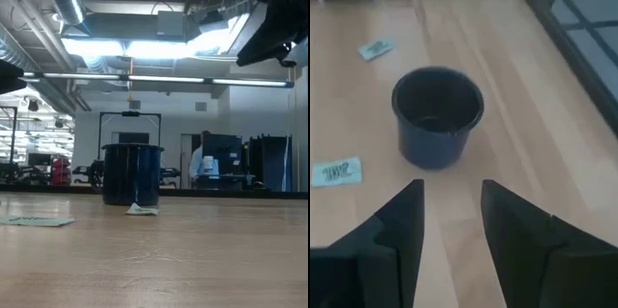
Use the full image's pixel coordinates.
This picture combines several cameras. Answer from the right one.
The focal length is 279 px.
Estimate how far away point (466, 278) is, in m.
0.294
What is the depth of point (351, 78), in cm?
43.3
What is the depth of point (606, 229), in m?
0.334
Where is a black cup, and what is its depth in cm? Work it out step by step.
Location: (438, 115)
Edges: (431, 67), (448, 165)
Apparent span = √((448 - 431)² + (165 - 67)²) = 99 px
Physical span ≈ 12.0 cm
Distance = focal length × physical span / apparent span = 279 × 12.0 / 99 = 33.8 cm
